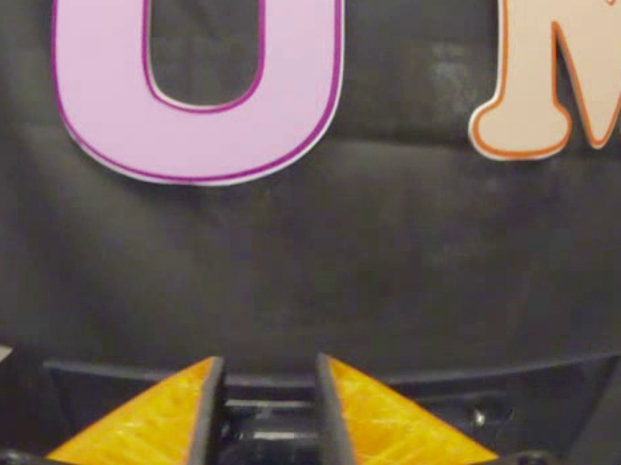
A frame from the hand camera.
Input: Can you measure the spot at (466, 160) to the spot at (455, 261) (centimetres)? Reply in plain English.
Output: My estimate is 10.7 cm.
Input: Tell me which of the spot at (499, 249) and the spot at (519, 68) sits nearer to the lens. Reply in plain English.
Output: I'd say the spot at (519, 68).
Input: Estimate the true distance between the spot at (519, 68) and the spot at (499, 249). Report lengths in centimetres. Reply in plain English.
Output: Around 18.7 cm.
